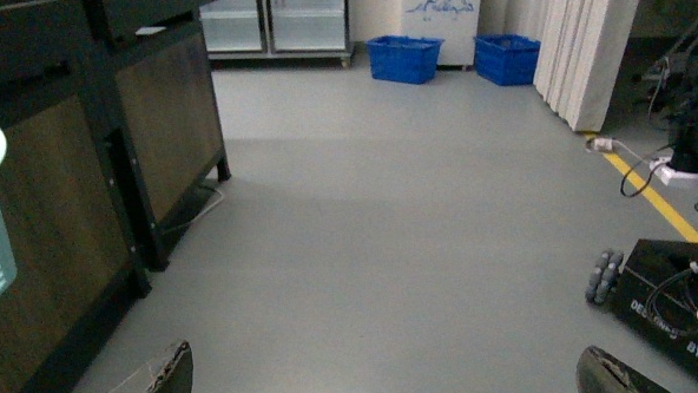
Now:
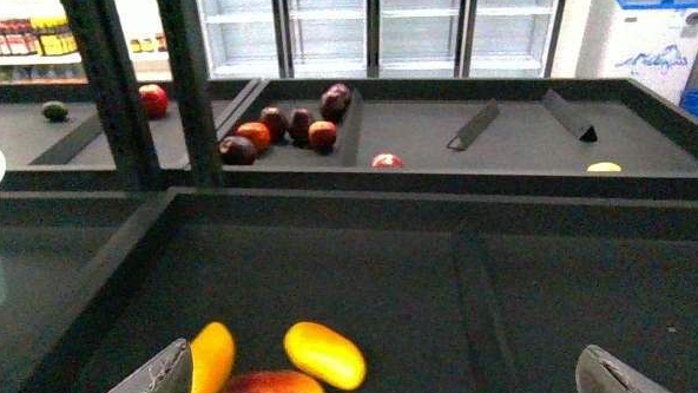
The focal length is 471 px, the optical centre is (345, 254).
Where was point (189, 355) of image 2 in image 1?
on the gripper
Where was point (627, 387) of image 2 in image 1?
on the gripper
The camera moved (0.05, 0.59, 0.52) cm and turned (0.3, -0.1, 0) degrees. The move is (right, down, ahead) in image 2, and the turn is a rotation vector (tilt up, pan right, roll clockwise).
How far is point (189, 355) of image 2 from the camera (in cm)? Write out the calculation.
Same point in image 1: it moves with the camera, so can't triangulate
Depth ≈ 9.7 cm
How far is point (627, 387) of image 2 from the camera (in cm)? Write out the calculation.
Same point in image 1: it moves with the camera, so can't triangulate
Depth ≈ 8.4 cm
